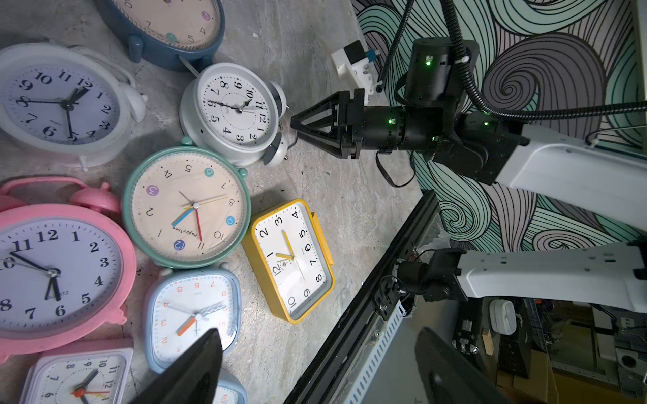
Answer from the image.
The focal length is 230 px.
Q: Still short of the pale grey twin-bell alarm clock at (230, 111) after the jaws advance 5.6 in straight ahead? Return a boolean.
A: true
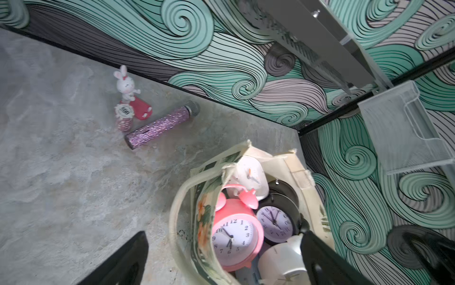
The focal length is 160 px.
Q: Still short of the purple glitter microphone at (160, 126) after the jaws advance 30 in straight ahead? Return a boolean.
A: false
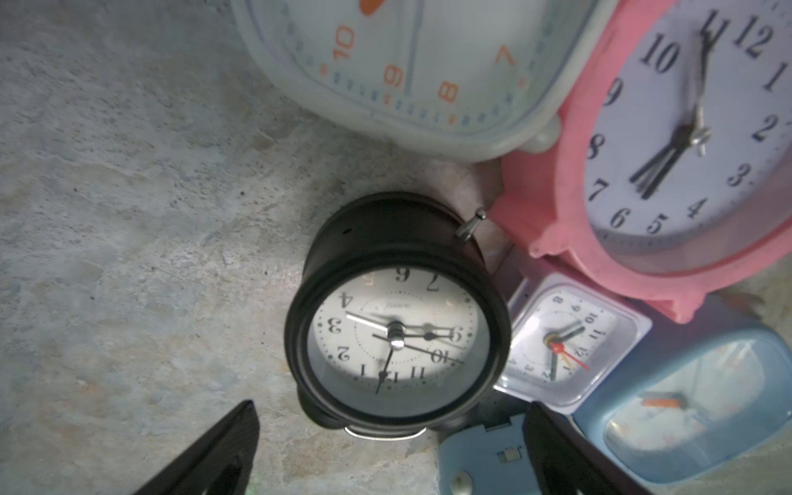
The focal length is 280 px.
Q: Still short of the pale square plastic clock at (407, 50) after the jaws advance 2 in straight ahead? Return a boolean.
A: false
